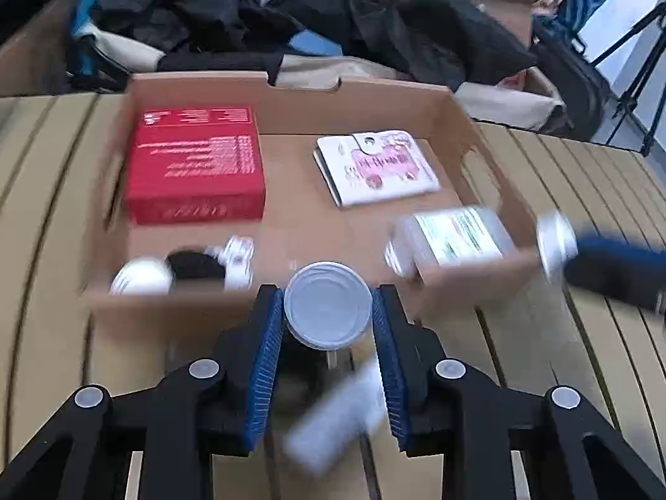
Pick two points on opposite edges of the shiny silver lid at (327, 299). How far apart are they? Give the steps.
Physical size ~ 3.0 cm
Edge pixels: (327, 262), (327, 351)
Size in pixels = 351 - 262 = 89 px
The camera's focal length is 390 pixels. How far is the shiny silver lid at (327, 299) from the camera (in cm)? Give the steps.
Distance from the camera = focal length * physical size / size in pixels = 390 * 3.0 / 89 = 13.1 cm
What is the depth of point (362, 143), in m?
0.36
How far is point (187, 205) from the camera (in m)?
0.28
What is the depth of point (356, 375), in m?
0.22
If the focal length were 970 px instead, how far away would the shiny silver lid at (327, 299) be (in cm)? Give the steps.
Distance from the camera = focal length * physical size / size in pixels = 970 * 3.0 / 89 = 32.7 cm
